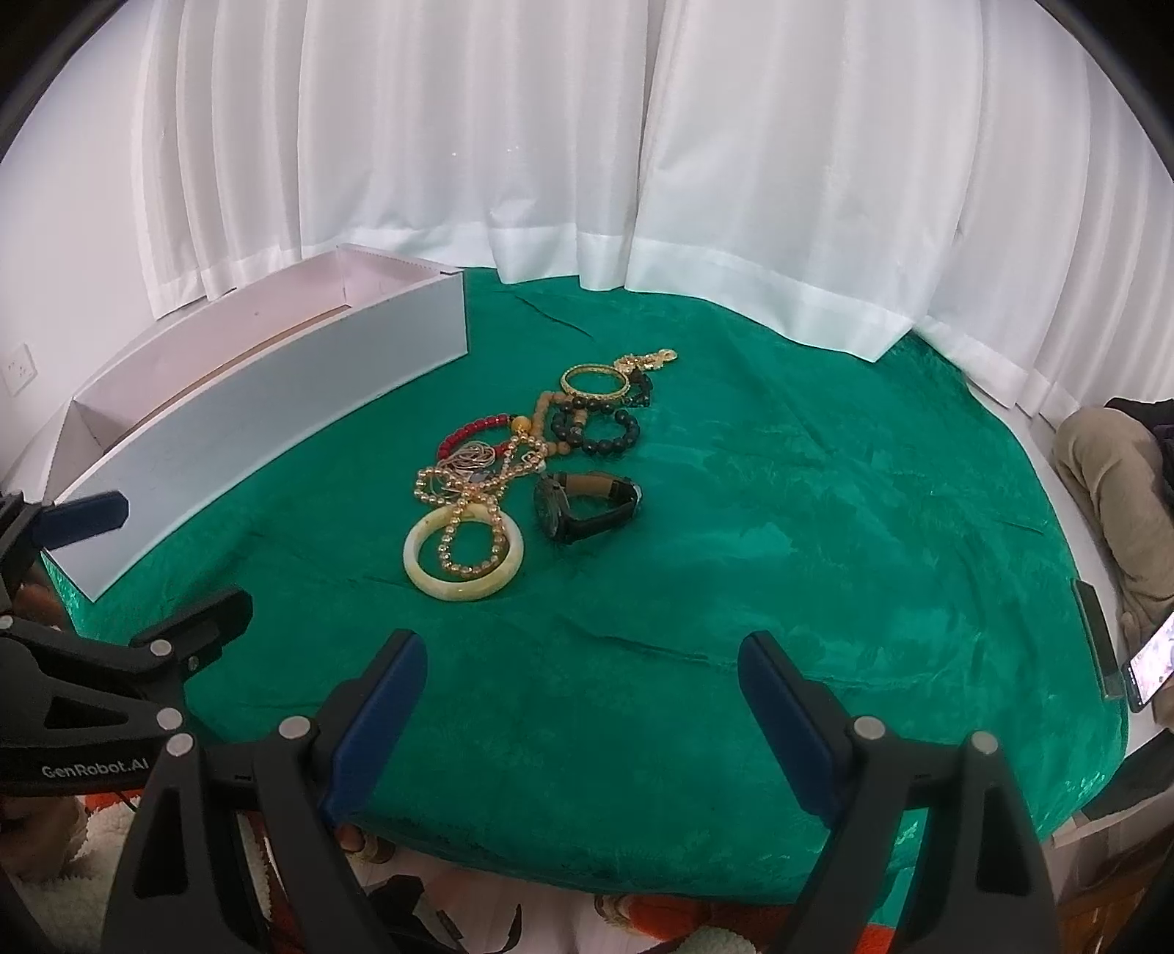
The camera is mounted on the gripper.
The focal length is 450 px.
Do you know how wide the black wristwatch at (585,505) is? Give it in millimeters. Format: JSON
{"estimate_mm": 71}
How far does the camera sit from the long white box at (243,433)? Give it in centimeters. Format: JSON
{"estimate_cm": 30.8}
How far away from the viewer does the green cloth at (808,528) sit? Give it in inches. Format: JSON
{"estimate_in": 12.4}
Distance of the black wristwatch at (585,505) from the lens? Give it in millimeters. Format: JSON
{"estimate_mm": 322}
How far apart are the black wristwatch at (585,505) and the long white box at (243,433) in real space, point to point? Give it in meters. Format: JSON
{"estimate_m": 0.302}
